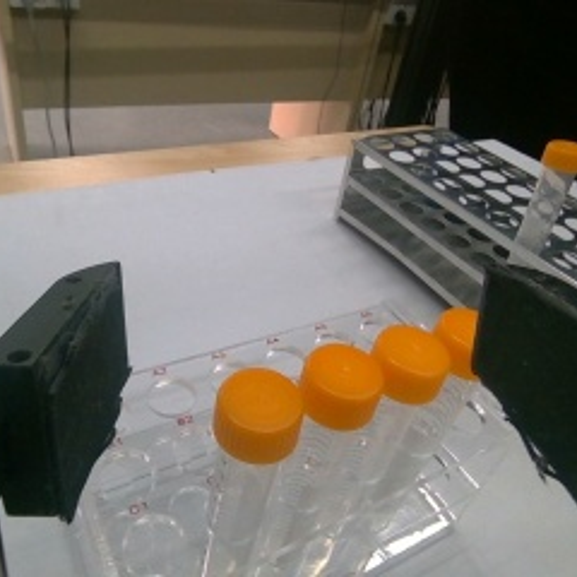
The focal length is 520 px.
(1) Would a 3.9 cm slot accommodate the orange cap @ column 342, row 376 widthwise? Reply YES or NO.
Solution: YES
